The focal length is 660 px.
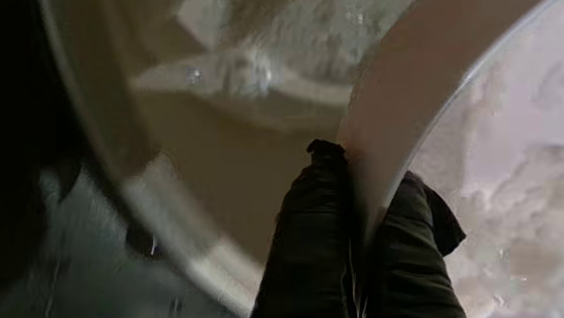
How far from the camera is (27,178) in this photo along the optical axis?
289 mm

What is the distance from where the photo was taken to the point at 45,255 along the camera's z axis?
0.997 feet

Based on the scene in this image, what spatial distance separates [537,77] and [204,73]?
0.569ft

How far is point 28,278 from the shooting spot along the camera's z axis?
0.999ft

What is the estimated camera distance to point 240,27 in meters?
0.306

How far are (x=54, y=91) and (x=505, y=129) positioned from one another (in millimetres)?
189

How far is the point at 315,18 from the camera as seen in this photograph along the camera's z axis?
0.322 metres

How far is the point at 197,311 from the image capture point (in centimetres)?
34.8

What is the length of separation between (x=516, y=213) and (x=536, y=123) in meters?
0.026

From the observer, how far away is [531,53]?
0.159m

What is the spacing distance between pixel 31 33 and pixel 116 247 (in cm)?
10.5

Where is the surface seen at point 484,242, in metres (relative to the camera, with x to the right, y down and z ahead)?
(0.055, 0.023, 0.180)

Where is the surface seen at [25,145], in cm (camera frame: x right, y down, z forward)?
(-10.8, -0.5, 28.4)

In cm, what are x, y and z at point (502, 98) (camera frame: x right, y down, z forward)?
(5.4, -1.5, 16.4)

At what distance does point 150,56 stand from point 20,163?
0.235ft

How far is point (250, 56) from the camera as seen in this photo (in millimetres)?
313

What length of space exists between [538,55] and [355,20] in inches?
7.02

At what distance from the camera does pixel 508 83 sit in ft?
0.533
